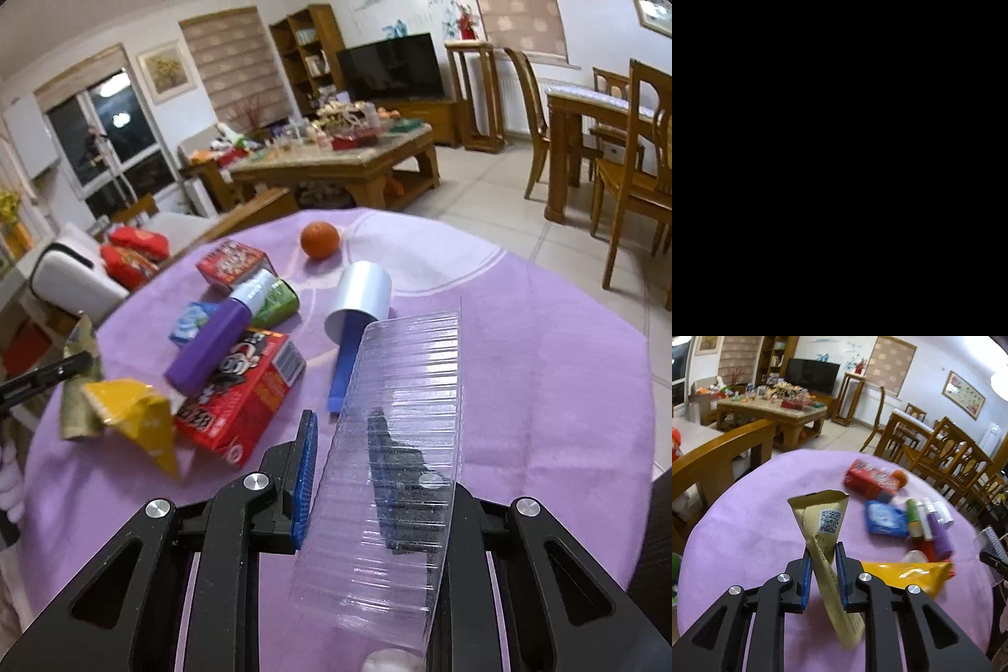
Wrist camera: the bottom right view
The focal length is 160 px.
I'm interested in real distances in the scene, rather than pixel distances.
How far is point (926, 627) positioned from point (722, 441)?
81.8 cm

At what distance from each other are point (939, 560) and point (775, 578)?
0.209 m

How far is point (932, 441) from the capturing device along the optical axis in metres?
1.189

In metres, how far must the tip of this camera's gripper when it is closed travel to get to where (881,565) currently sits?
0.077

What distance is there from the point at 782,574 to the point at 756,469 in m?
0.216

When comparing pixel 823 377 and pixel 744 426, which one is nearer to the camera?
pixel 744 426

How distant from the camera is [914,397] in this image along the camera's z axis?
2.532 metres

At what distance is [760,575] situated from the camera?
136 millimetres

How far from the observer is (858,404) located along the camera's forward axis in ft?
9.731

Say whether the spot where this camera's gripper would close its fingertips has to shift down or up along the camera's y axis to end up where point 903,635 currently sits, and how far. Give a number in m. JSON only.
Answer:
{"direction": "down", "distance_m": 0.022}

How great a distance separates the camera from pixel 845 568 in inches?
3.46

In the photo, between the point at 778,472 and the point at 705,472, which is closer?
the point at 778,472

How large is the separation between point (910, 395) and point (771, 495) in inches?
142.86

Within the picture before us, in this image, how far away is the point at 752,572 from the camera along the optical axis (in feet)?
0.443

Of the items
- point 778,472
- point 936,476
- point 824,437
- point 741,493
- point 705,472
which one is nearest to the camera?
point 741,493

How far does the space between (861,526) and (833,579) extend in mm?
139

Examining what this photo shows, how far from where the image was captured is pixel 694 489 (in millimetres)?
547

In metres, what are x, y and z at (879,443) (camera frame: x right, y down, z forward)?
(0.514, -0.759, 1.876)

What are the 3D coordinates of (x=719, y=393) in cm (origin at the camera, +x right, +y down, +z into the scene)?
(-199.5, -195.5, 164.3)

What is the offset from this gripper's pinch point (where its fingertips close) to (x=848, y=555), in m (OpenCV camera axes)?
(0.024, 0.025, 0.064)

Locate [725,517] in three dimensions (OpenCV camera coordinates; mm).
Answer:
(-142, 16, 161)

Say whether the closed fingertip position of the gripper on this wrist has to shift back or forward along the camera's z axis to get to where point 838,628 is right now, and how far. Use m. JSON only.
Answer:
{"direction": "back", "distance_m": 0.042}

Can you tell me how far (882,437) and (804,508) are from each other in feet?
6.426

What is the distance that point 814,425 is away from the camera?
2.041 m

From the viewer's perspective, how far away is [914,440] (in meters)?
2.551

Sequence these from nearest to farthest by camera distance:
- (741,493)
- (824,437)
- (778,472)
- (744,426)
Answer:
(741,493) < (778,472) < (744,426) < (824,437)

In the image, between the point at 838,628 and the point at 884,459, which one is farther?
the point at 884,459
